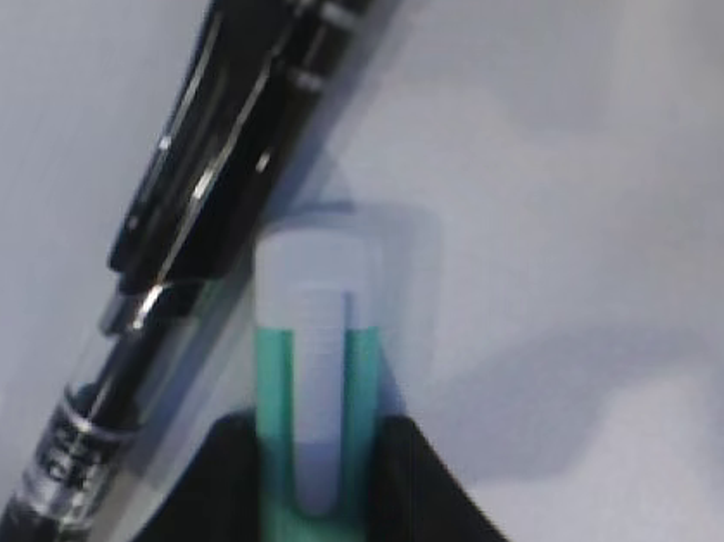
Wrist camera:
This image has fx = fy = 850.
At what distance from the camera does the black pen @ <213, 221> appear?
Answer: 9.8 centimetres.
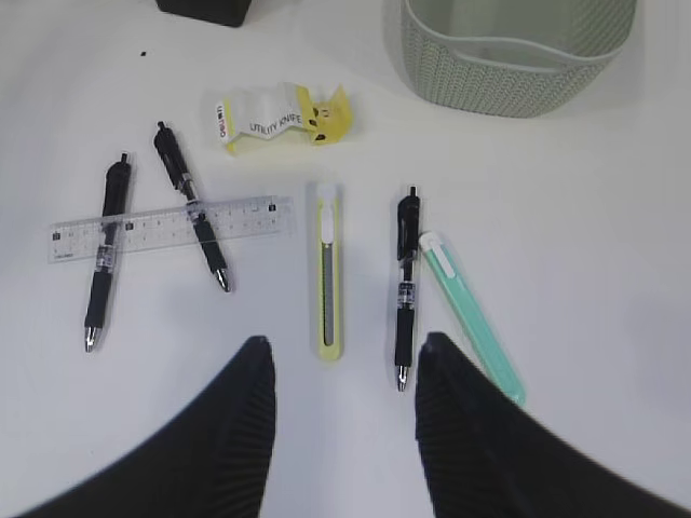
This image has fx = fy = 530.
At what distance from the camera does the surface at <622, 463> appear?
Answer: 33.4 centimetres.
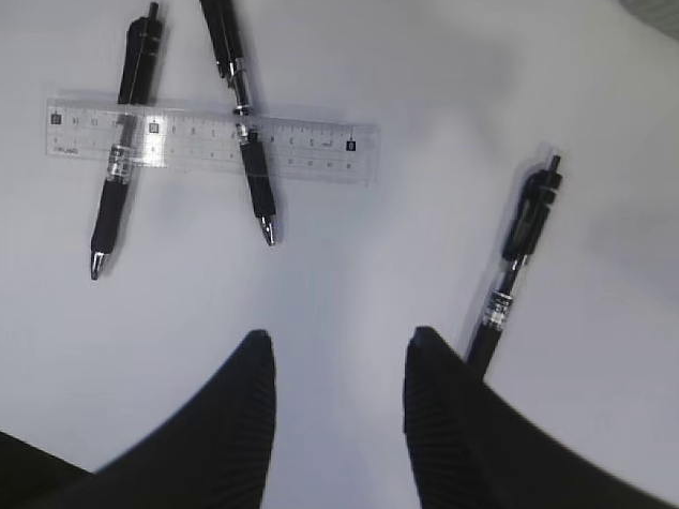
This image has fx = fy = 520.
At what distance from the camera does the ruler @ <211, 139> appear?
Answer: 26.8 centimetres.
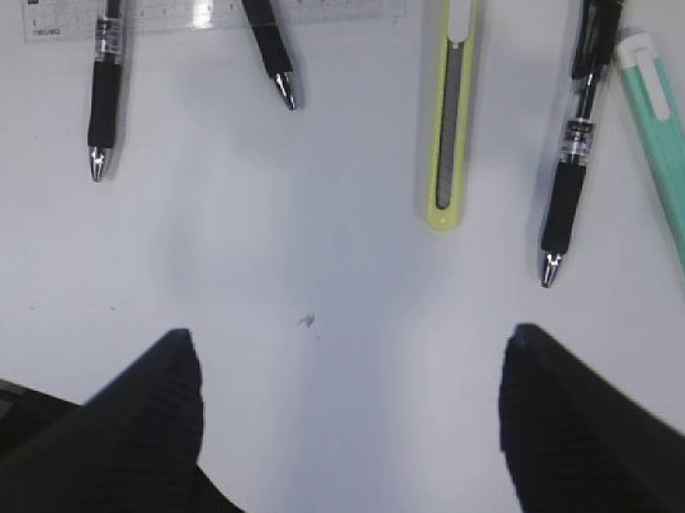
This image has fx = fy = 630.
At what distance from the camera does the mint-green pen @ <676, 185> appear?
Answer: 25.7 centimetres.
